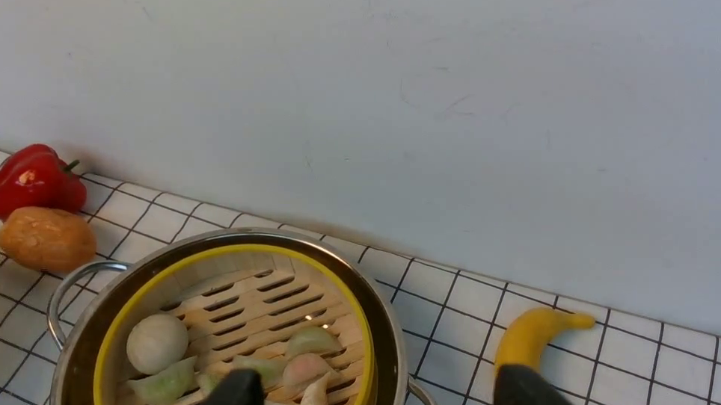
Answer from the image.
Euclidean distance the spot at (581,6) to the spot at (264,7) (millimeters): 229
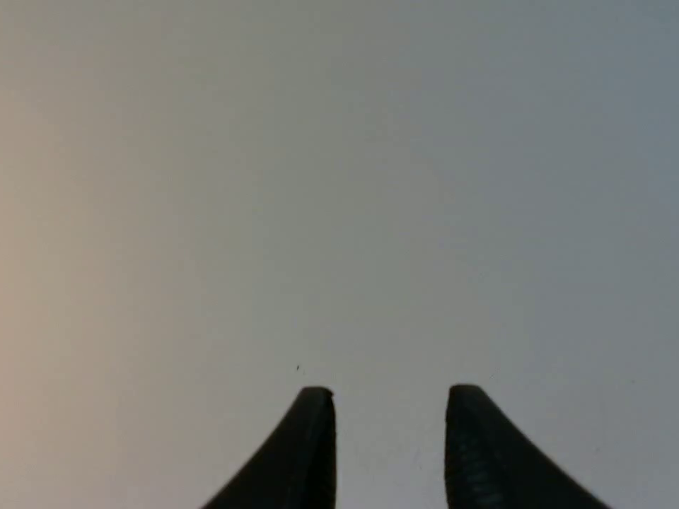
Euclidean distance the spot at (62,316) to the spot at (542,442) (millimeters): 479
